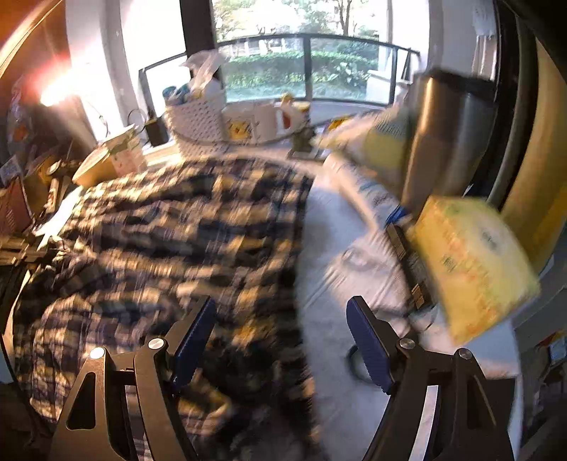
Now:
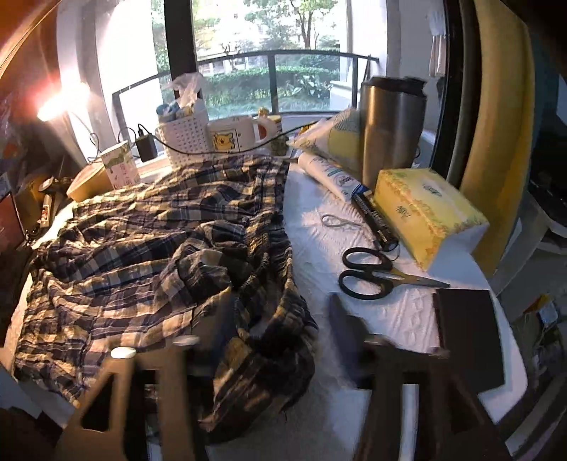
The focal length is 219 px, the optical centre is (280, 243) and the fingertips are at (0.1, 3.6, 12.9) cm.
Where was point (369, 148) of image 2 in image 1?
[417, 159]
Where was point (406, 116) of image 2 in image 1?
[471, 126]
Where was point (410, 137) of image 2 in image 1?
[472, 152]
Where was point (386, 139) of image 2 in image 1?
[442, 152]
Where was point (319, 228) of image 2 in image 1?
[337, 268]
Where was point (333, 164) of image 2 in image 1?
[367, 173]
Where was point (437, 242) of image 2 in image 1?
[485, 322]
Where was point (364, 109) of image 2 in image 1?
[415, 109]
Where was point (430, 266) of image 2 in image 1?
[466, 344]
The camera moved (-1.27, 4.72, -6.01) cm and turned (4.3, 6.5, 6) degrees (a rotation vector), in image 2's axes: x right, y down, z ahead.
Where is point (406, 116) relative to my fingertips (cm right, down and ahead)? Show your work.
In image 1: (471, 126)
Lens distortion: too large to triangulate
Estimated depth ≈ 19.4 cm
Right of the camera ≈ 14.8 cm
Down from the camera ≈ -14.9 cm
From the fingertips = (right, down, depth) - fingertips = (14.8, -14.9, 19.4) - (0.1, 3.6, 12.9) = (14.7, -18.5, 6.5) cm
Between the fingers? no
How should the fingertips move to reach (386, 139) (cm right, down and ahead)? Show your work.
In image 1: (442, 152)
Lens distortion: significant, but it mostly cancels in the depth
Corrected for the turn = (442, 152) rotated by (-4.3, -6.5, -6) degrees = (394, 163)
Shift in y = 163 - 139 = 24 px
Pixels from centre = 163 - 243 = -80 px
Depth = (focal length · move down - pixels from centre · move ahead) / shift = (219 · 4.72 - (-80) · (-6.01)) / 24 = (1033.68 - 480.8) / 24 = 552.88 / 24 = 23.0 cm
Right of the camera ≈ 13.4 cm
Down from the camera ≈ -13.1 cm
From the fingertips = (right, down, depth) - fingertips = (13.4, -13.1, 23.0) - (0.1, 3.6, 12.9) = (13.3, -16.7, 10.1) cm
Between the fingers? no
